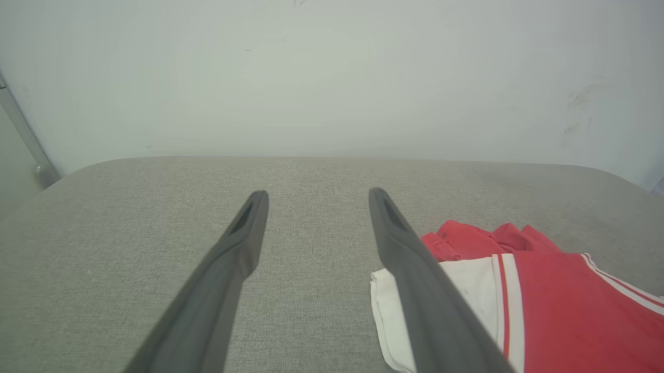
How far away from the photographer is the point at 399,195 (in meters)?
0.370

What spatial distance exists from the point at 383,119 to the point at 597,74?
21.94 inches

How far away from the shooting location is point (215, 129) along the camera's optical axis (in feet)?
2.015

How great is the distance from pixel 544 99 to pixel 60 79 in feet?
3.761

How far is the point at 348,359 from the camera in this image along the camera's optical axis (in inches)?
7.58

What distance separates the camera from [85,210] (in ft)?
1.045

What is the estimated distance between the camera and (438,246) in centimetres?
25.1

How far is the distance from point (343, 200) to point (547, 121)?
0.670 metres

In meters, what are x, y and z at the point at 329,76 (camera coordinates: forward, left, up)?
(0.566, 0.001, 0.228)

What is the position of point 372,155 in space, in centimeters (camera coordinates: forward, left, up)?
(68.1, -11.3, 6.2)

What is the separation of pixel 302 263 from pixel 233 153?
1.543 feet

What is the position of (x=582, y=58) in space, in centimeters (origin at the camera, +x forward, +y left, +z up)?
(58.0, -61.3, 29.1)

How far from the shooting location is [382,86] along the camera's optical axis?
58.5cm

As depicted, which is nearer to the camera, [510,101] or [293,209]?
[293,209]

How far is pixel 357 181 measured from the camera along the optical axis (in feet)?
1.309

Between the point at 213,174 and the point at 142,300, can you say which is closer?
the point at 142,300

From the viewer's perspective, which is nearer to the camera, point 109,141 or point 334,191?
point 334,191

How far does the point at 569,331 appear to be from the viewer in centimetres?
18.0

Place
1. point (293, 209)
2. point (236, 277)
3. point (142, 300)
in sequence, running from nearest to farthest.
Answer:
point (236, 277) → point (142, 300) → point (293, 209)

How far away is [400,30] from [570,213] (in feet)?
1.479

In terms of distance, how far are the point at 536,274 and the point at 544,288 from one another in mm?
12

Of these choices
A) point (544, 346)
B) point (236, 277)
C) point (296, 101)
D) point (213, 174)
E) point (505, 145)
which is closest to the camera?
point (236, 277)

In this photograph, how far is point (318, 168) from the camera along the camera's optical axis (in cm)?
43.3
